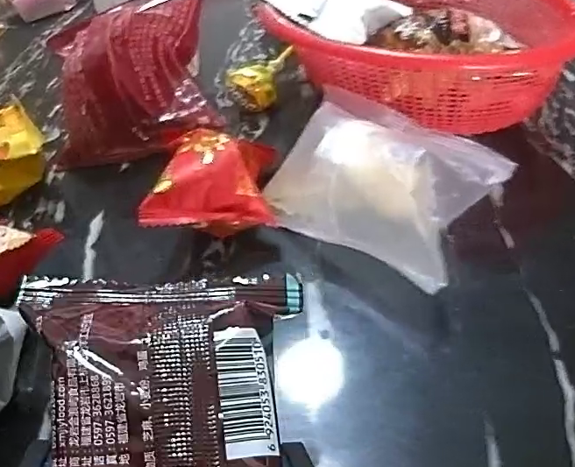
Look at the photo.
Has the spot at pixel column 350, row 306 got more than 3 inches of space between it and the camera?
Yes.
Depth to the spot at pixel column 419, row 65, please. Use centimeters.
Approximately 20.7 centimeters.
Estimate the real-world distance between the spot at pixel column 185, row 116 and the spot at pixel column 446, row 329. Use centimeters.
Approximately 16.4 centimeters.
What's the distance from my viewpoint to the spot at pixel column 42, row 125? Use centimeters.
Approximately 32.7 centimeters.
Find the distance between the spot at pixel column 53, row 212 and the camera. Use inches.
Approximately 10.0 inches.
